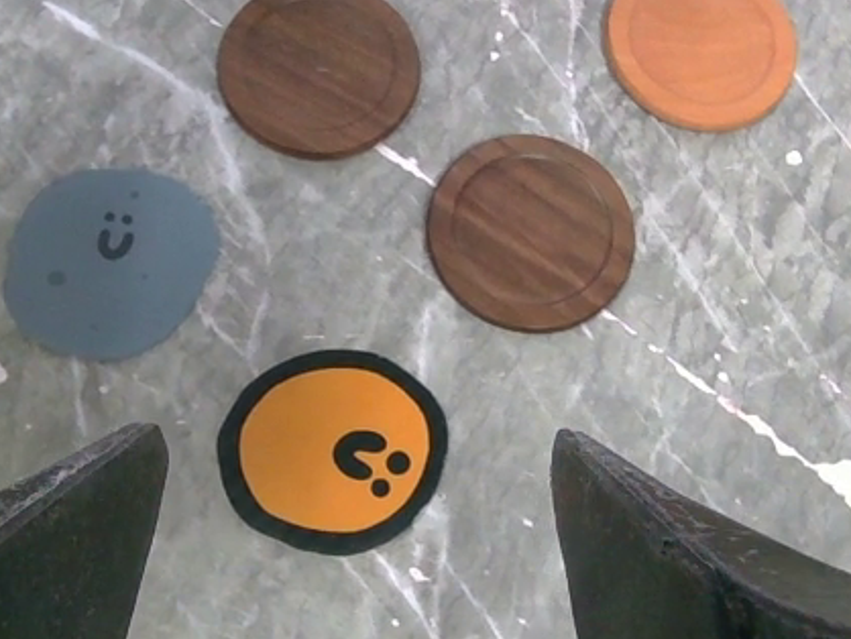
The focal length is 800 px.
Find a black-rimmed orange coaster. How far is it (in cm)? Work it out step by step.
Pixel: (332, 446)
Edge pixels: (233, 407), (433, 492)
Size in the image = sqrt((433 - 233)**2 + (492 - 407)**2) = 217 px
Real size ~ 8.7 cm
Depth = focal length * real size / size in the image = 800 * 8.7 / 217 = 32.1 cm
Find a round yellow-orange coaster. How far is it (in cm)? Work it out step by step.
Pixel: (699, 33)
Edge pixels: (605, 43), (795, 43)
Size in the image = 795 - 605 = 190 px
Real size ~ 9.1 cm
Depth = focal length * real size / size in the image = 800 * 9.1 / 190 = 38.3 cm
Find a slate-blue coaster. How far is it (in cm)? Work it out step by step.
Pixel: (115, 247)
Edge pixels: (12, 248), (206, 280)
Size in the image = sqrt((206 - 12)**2 + (280 - 248)**2) = 197 px
Real size ~ 8.3 cm
Depth = focal length * real size / size in the image = 800 * 8.3 / 197 = 33.7 cm
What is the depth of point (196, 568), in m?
0.309
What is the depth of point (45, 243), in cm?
33.5
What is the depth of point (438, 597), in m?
0.312
